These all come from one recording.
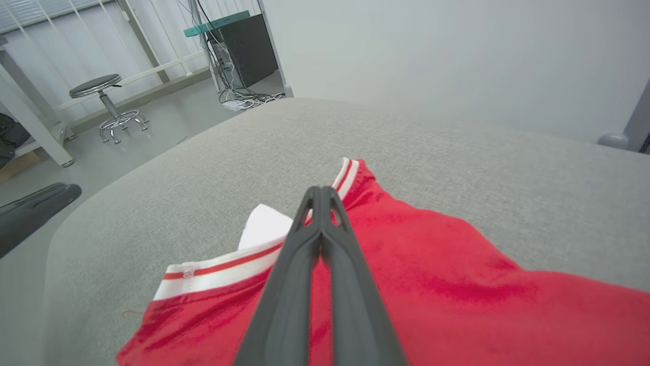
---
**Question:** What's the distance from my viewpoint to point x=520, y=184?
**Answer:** 20.6 centimetres

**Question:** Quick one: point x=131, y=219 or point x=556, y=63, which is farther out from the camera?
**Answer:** point x=556, y=63

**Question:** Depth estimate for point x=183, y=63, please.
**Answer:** 239.1 centimetres

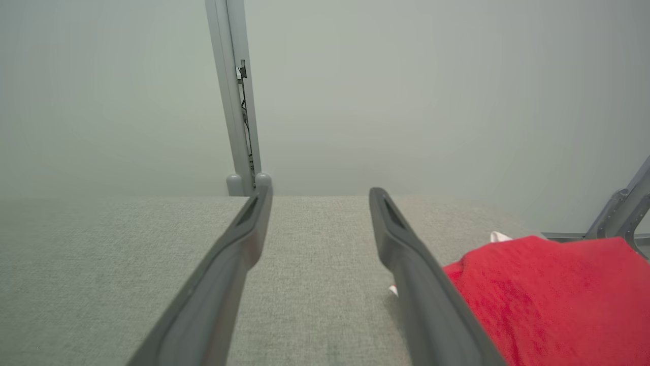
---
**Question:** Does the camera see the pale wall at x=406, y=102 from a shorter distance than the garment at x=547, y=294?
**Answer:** no

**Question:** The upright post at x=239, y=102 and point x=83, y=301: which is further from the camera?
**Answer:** the upright post at x=239, y=102

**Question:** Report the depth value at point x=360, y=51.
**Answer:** 48.8 centimetres

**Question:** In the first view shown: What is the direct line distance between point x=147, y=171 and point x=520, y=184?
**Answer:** 47.5 centimetres

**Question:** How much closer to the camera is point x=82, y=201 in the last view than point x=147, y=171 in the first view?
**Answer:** 5.7 centimetres

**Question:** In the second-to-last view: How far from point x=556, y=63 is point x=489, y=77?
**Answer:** 11.1 centimetres

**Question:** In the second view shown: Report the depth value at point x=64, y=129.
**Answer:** 54.8 centimetres

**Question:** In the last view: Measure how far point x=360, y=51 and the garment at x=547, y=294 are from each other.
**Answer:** 47.4 centimetres

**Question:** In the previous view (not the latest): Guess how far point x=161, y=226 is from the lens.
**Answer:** 26.1 centimetres

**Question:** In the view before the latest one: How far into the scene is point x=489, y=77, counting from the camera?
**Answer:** 50.7 centimetres

